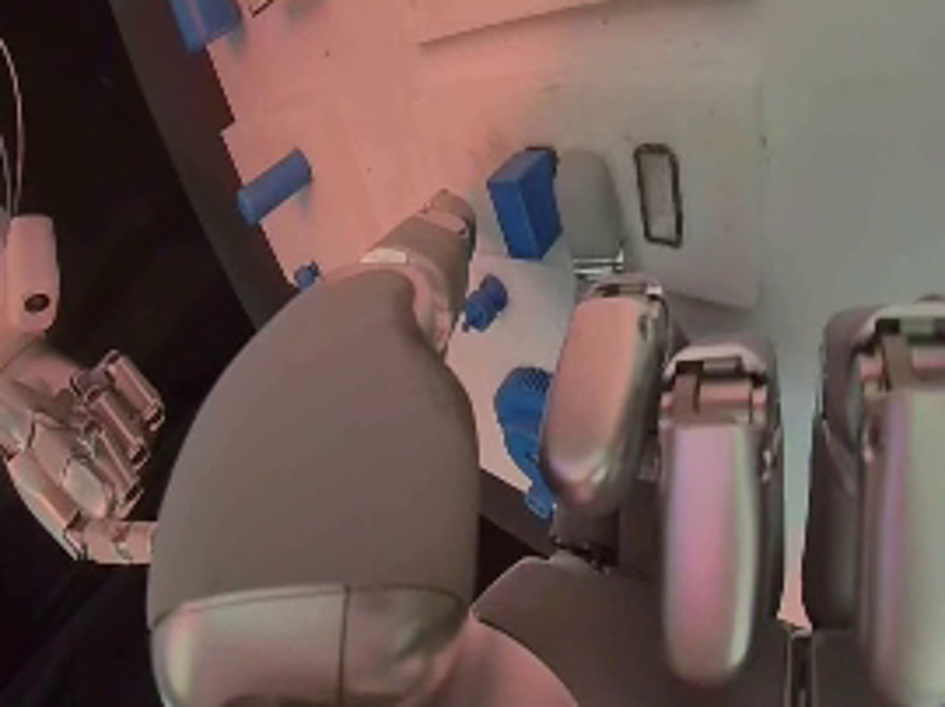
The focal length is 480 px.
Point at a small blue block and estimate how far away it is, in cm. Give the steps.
Pixel: (523, 194)
Opposite edges: (493, 208), (556, 202)
Span in pixels = sqrt((556 - 493)^2 + (208 - 202)^2) = 63 px
Physical span ≈ 1.9 cm
Depth = focal length * physical span / span in pixels = 480 * 1.9 / 63 = 14.5 cm
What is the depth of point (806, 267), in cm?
12.3
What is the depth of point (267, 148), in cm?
24.8
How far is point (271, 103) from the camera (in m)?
0.23
